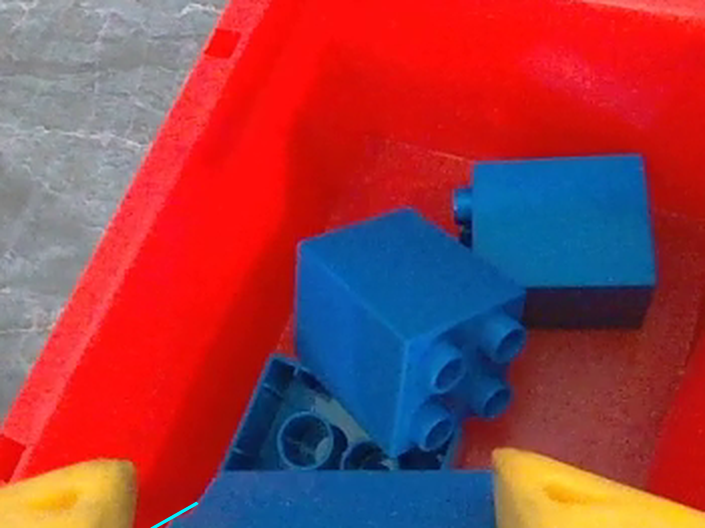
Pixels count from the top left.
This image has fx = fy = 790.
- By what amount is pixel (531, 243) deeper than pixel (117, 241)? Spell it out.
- Three centimetres
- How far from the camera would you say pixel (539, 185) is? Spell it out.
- Eighteen centimetres
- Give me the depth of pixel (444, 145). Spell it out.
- Twenty-two centimetres
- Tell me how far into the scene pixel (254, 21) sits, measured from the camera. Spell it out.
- Sixteen centimetres
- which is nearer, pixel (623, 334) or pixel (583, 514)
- Pixel (583, 514)
